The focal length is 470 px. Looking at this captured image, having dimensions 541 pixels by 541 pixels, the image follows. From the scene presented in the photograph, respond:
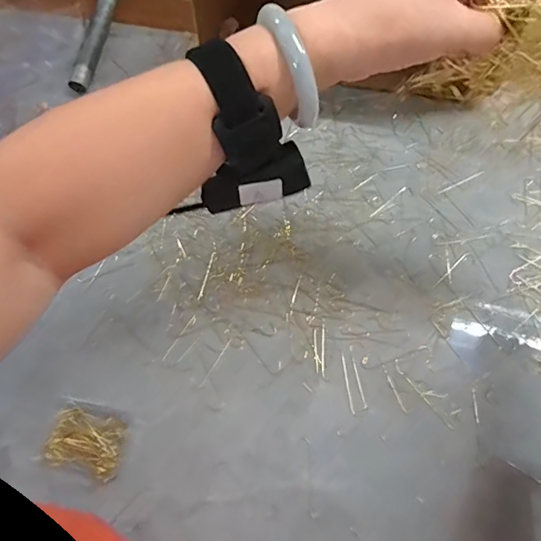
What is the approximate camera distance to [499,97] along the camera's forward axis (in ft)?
1.807

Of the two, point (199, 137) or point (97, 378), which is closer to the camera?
point (199, 137)

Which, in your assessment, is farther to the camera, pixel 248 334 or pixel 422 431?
pixel 248 334

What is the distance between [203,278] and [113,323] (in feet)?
0.326

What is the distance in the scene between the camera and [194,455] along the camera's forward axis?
41.0 cm

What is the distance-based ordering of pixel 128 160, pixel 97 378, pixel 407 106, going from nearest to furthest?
1. pixel 128 160
2. pixel 97 378
3. pixel 407 106

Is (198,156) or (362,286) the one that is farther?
(362,286)

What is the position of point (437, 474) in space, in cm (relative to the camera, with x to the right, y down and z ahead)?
(13.6, 16.6, 38.5)

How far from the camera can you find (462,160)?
20.24 inches

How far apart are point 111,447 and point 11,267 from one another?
0.239m

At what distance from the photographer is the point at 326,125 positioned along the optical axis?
0.557m

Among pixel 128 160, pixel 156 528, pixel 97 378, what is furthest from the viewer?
pixel 97 378

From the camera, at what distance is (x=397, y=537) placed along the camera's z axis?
36.7 cm

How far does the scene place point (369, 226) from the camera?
490mm

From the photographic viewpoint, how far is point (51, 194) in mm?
226

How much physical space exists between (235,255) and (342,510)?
25.4 centimetres

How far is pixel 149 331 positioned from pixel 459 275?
1.005 ft

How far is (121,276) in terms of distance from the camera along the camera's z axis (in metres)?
0.489

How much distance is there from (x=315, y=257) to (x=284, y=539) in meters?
0.252

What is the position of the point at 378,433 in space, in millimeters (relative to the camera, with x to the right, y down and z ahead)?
(91, 137, 397)

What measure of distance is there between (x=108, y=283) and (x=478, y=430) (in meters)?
0.376

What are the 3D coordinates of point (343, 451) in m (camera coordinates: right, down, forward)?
(0.061, 0.152, 0.396)

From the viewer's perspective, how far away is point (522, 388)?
41.5 cm
